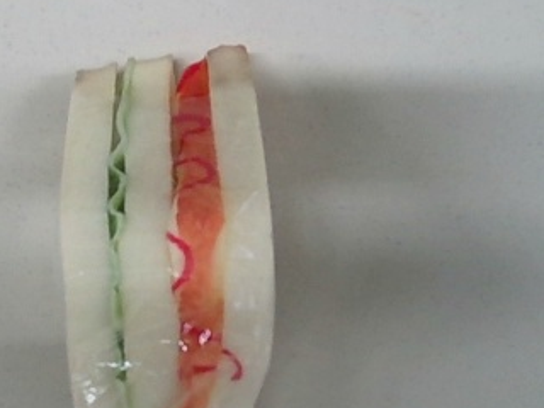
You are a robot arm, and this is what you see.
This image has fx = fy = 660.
Query: The spot at (517, 84) vs the sandwich at (169, 271), which is nearer the lens?
Result: sandwich
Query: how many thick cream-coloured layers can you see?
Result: there are three thick cream-coloured layers.
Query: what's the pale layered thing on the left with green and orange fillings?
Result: it looks like a sandwich.
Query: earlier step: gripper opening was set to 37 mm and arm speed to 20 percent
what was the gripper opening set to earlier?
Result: 37 mm
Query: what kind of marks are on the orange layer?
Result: curvy reddish-pink squiggles
